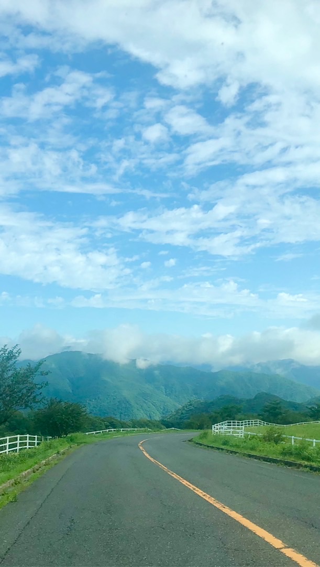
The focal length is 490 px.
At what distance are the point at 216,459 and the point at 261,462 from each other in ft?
6.48

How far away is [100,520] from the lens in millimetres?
8375

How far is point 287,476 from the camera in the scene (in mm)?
14719

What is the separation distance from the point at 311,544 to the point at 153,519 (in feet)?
9.29

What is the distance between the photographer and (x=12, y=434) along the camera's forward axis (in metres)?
55.9

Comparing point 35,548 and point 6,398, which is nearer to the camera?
point 35,548

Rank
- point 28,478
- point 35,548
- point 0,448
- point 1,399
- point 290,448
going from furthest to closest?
point 1,399 → point 0,448 → point 290,448 → point 28,478 → point 35,548

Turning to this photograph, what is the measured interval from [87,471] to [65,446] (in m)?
20.1

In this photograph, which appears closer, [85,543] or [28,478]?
[85,543]

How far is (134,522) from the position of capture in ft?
26.6

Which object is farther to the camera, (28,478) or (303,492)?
(28,478)

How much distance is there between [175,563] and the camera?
5867mm

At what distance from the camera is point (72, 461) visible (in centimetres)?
2292

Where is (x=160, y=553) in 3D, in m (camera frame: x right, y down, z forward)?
(0.00, 3.43, 6.27)

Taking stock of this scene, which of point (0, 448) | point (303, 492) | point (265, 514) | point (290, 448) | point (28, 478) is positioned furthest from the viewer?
point (0, 448)

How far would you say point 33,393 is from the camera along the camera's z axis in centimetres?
4441

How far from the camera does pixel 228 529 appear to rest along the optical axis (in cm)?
736

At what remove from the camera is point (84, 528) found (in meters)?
7.84

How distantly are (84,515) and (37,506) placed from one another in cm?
178

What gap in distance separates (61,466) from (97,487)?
848 centimetres

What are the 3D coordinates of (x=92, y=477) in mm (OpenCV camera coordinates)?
(-2065, 5930, 15102)

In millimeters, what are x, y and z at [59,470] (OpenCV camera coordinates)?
(-3688, 6903, 18219)

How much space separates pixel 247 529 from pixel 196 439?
34216 mm
